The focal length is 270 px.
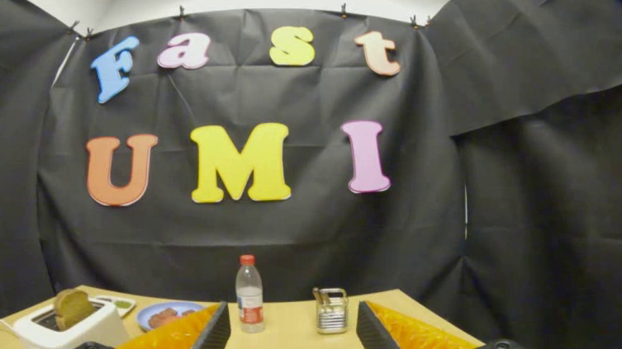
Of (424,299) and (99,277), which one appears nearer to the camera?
(99,277)

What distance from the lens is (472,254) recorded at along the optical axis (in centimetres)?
87.4

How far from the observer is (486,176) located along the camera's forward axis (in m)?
0.87

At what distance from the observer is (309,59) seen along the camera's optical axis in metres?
1.04

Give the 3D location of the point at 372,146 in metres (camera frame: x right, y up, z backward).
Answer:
(0.239, 0.125, -1.005)

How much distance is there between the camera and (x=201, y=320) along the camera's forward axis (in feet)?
0.36

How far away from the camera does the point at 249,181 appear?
3.018 ft

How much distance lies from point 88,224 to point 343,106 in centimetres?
114.5

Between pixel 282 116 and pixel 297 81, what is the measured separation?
196 mm

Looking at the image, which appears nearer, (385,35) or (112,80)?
(112,80)

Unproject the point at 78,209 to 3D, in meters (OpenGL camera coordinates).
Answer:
(-0.899, -0.143, -0.723)

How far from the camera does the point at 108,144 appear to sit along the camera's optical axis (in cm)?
80.9

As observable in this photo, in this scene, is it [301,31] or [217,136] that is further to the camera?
[301,31]

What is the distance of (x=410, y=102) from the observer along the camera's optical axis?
1.06 meters

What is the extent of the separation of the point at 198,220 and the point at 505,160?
3.700 feet

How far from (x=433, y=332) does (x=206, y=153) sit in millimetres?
930

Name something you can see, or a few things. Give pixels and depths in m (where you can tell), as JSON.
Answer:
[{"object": "plastic bottle", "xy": [249, 294], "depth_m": 0.534}, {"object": "white toaster", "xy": [69, 332]}, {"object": "blue plate", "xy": [147, 316], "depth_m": 0.504}, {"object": "small metal rack", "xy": [331, 310], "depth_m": 0.540}]

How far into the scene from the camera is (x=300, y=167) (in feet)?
3.15
